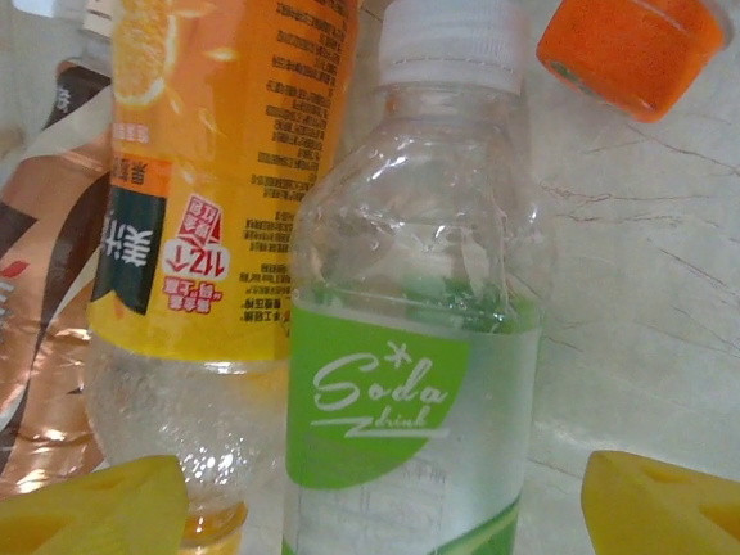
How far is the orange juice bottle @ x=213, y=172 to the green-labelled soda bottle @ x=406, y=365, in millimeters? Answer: approx. 59 millimeters
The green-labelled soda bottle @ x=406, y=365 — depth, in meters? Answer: approx. 0.096 meters
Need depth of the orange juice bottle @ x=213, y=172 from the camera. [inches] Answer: approx. 4.4 inches
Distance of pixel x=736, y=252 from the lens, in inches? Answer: approx. 4.9 inches
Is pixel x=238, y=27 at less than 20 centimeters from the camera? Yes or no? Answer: yes
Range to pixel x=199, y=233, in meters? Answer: approx. 0.112 meters
